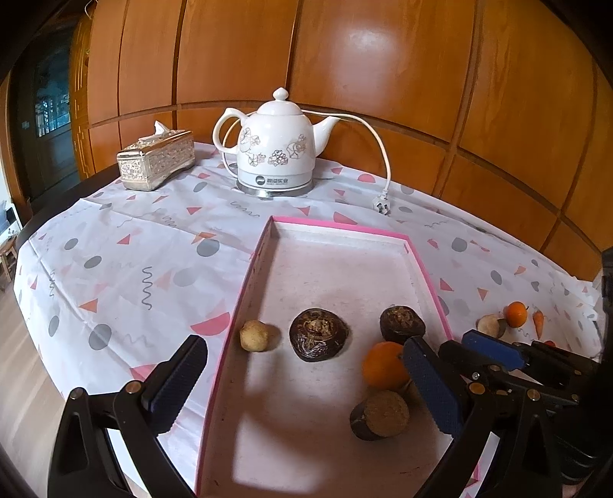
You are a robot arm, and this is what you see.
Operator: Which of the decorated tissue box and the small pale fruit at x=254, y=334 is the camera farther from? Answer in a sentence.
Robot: Comparing the small pale fruit at x=254, y=334 and the decorated tissue box, the more distant object is the decorated tissue box.
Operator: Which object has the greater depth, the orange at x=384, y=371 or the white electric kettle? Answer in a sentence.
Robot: Of the pair the orange at x=384, y=371 and the white electric kettle, the one farther out is the white electric kettle.
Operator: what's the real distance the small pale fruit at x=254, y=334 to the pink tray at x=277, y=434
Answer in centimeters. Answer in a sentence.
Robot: The distance separating the small pale fruit at x=254, y=334 and the pink tray at x=277, y=434 is roughly 7.6 cm.
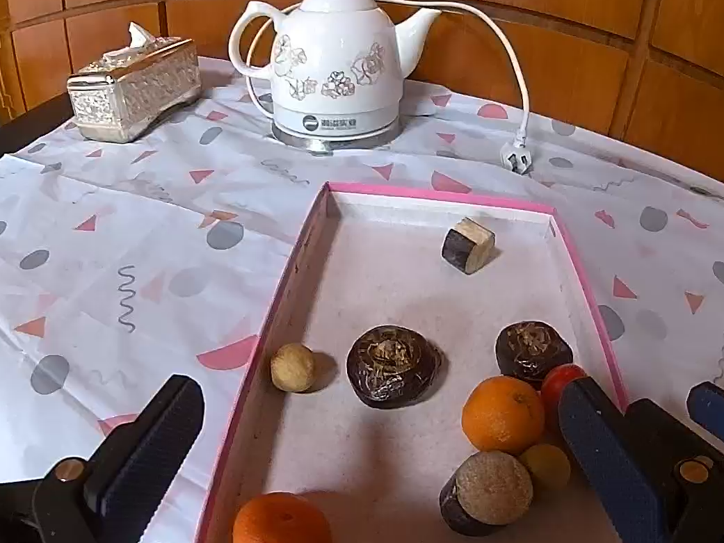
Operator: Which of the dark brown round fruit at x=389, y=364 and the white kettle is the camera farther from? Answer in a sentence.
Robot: Comparing the white kettle and the dark brown round fruit at x=389, y=364, the more distant object is the white kettle.
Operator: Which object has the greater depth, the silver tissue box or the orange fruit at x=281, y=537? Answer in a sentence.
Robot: Of the pair the silver tissue box and the orange fruit at x=281, y=537, the one farther out is the silver tissue box.
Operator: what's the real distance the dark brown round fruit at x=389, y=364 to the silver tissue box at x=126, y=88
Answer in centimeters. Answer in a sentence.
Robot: The distance separating the dark brown round fruit at x=389, y=364 and the silver tissue box at x=126, y=88 is roughly 45.8 cm.
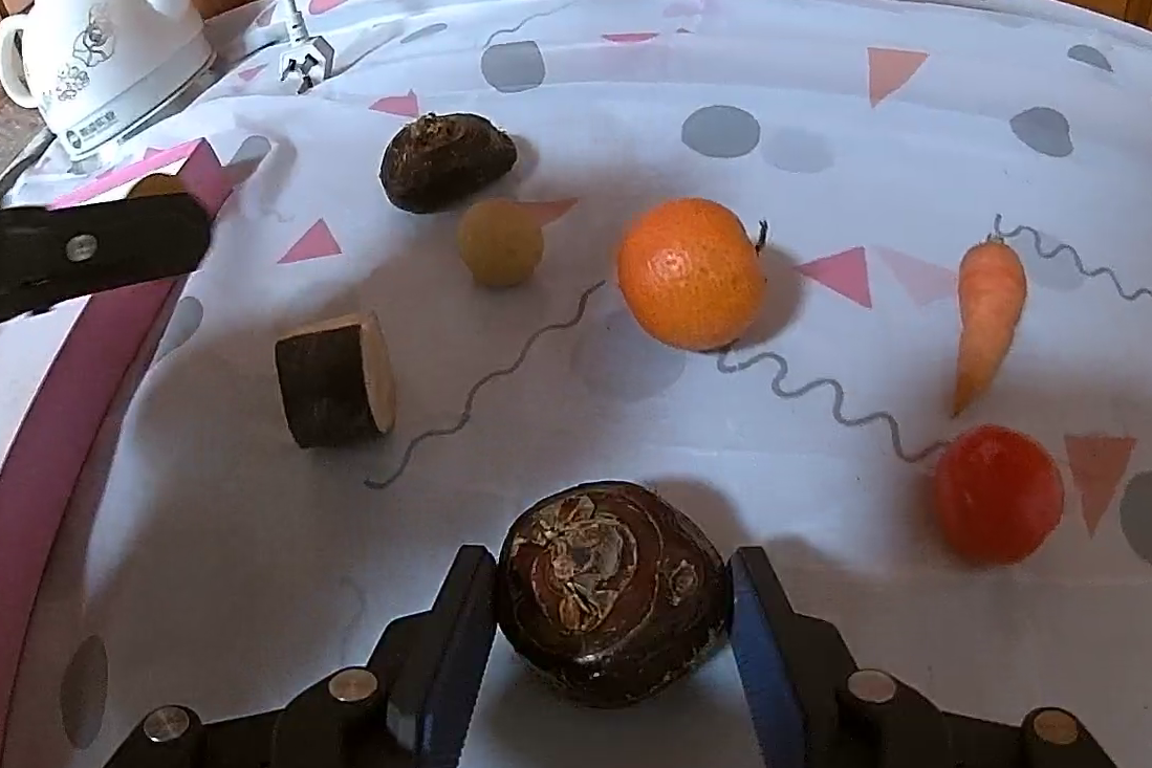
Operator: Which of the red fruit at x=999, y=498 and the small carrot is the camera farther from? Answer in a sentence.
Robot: Comparing the small carrot and the red fruit at x=999, y=498, the more distant object is the small carrot.
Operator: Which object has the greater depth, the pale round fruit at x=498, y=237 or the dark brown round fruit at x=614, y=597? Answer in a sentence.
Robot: Of the pair the pale round fruit at x=498, y=237 and the dark brown round fruit at x=614, y=597, the one farther out is the pale round fruit.
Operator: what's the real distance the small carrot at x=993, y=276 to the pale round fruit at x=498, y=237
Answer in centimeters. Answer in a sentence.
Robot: The distance separating the small carrot at x=993, y=276 and the pale round fruit at x=498, y=237 is roughly 14.1 cm.
